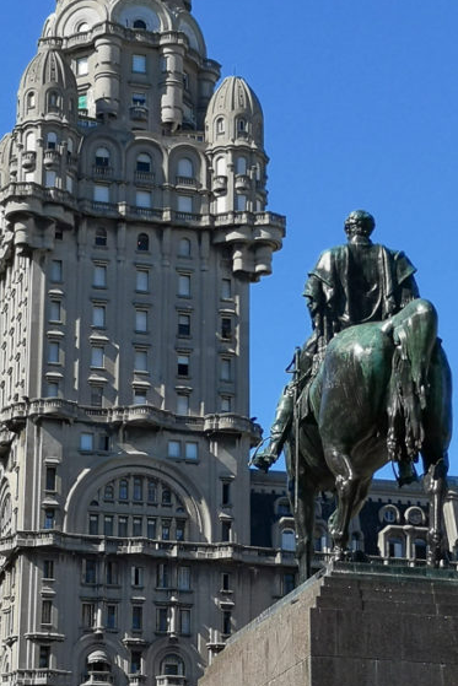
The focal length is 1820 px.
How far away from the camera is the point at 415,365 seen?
2777cm

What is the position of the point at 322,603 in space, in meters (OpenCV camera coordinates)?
(1.31, 3.66, 25.45)

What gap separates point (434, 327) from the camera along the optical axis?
2799 cm

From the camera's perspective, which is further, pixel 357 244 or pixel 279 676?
pixel 357 244

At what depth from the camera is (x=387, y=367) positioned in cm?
2826

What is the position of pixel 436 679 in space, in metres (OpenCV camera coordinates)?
(2.91, 4.72, 25.32)

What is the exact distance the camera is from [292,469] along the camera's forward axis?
1226 inches

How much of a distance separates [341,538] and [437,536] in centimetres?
164

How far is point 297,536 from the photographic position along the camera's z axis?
31135mm

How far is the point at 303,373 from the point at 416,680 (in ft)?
24.0

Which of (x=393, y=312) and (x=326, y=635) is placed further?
(x=393, y=312)

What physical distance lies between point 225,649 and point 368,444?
437cm

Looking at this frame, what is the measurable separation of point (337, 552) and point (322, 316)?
4808 mm

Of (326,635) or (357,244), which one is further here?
(357,244)

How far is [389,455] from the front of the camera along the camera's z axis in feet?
93.4

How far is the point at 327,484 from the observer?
3103 cm

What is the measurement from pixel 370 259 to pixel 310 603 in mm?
7432

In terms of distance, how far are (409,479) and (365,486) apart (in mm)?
1437

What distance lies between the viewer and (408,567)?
26.4 m

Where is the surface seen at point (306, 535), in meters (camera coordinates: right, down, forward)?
(1.31, 3.26, 30.71)

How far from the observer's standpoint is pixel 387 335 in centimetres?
2842
